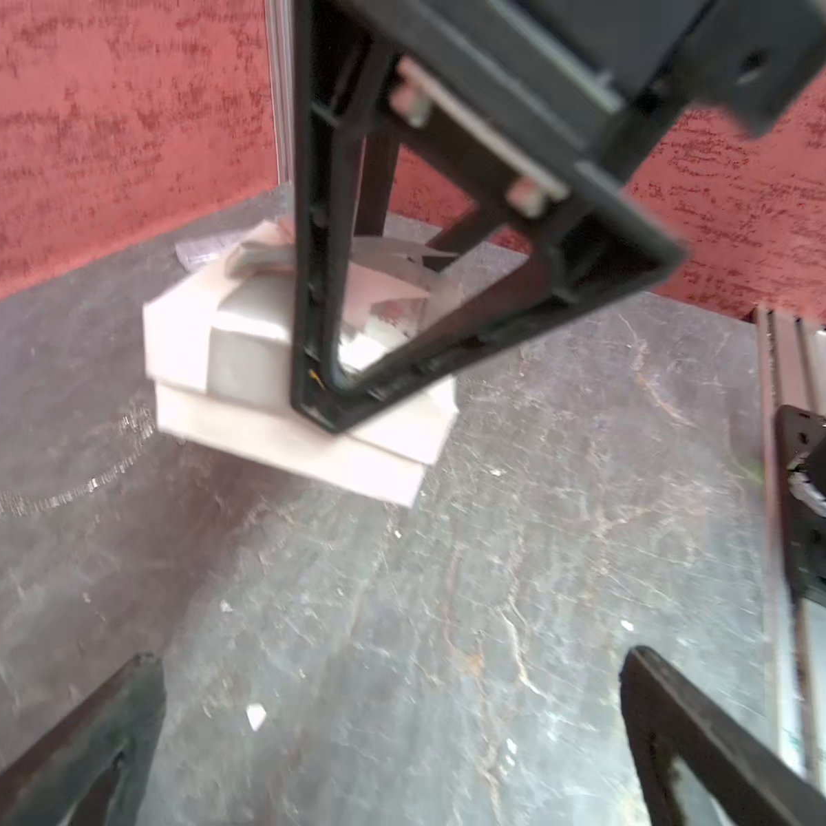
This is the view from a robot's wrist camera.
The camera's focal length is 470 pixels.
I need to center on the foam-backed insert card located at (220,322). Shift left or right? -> left
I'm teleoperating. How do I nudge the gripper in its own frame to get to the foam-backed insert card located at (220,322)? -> 0.039 meters left, 0.057 meters up, 0.040 meters forward
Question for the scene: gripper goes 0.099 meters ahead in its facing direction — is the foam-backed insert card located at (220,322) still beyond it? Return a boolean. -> false
